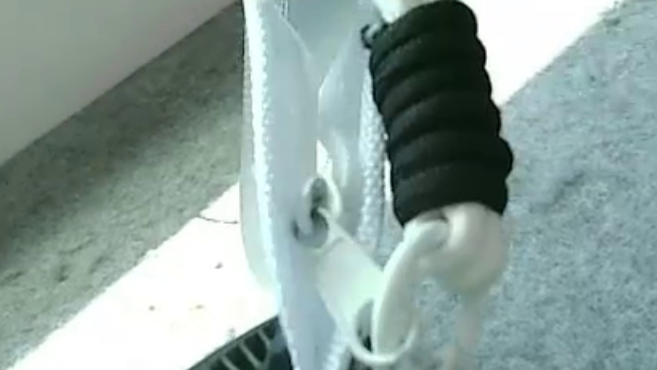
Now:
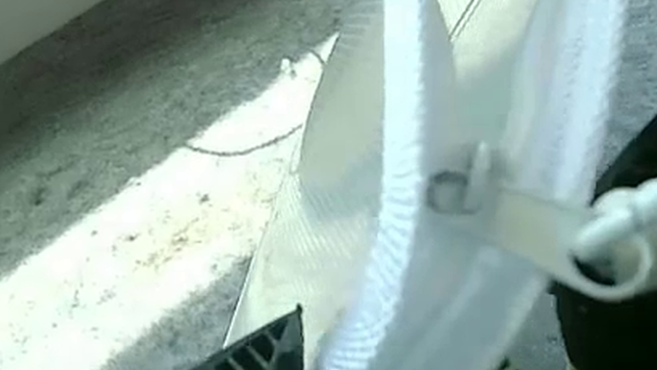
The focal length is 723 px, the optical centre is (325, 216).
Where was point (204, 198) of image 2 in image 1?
[219, 266]
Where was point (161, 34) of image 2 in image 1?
[170, 113]
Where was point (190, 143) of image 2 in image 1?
[203, 214]
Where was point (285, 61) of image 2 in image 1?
hidden
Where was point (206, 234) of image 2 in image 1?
[222, 299]
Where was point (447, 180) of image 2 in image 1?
moved
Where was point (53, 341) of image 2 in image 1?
out of view
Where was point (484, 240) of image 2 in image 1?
moved
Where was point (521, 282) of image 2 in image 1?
moved
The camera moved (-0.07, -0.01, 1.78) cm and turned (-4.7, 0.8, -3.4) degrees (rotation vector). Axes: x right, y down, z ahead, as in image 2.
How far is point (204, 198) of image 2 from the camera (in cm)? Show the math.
Match in image 1: (219, 266)
Lens distortion: small
Without the rotation = (219, 266) rotated by (4.7, -0.8, 3.4) degrees = (208, 200)
Disparity in x = 208 - 204 = 4 px, too small to triangulate
Depth ≈ 35.4 cm
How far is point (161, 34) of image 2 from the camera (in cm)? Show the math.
Match in image 1: (170, 113)
Lens distortion: small
Without the rotation = (170, 113) rotated by (4.7, -0.8, 3.4) degrees = (165, 42)
Disparity in y = 42 - 34 = 8 px, too small to triangulate
Depth ≈ 45.9 cm
